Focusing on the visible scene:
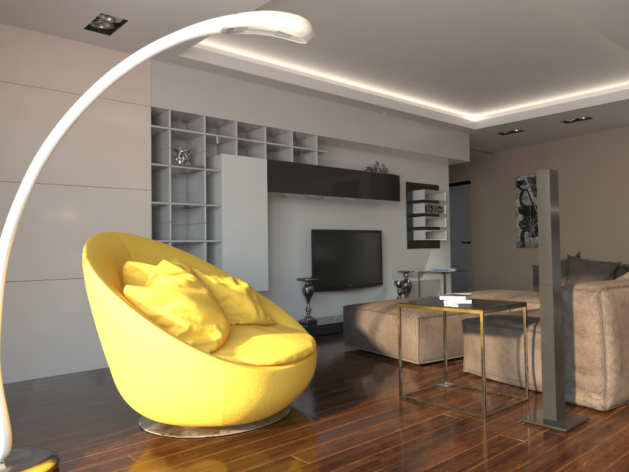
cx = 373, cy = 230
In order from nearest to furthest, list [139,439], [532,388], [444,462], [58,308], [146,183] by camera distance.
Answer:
[444,462], [139,439], [532,388], [58,308], [146,183]

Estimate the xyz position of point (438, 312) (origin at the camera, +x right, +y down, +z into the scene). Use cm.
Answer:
(49, 63, 414)

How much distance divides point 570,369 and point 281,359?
1.60m

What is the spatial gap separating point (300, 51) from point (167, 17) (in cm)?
143

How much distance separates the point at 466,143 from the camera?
25.1 feet

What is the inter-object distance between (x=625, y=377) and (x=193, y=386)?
2.19m

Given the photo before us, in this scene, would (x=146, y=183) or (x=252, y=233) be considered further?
(x=252, y=233)

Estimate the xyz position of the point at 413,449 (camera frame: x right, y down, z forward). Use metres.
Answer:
(0.17, 0.96, 2.38)

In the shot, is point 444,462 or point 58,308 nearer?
point 444,462

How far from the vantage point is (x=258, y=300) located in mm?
3638

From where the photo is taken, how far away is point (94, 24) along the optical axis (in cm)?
384

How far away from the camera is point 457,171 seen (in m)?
10.1

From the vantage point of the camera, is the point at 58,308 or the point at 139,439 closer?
the point at 139,439

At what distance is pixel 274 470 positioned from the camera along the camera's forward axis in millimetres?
2178

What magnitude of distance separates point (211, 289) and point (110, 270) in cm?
65

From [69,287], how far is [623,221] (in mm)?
6665

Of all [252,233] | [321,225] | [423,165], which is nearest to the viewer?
[252,233]

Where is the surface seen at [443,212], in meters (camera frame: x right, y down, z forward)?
(0.98, -0.26, 7.54)

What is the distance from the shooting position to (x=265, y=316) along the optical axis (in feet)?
10.8

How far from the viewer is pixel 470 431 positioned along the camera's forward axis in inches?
102

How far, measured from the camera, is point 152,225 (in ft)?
15.8

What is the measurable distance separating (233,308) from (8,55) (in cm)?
250

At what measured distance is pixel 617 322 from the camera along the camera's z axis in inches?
113
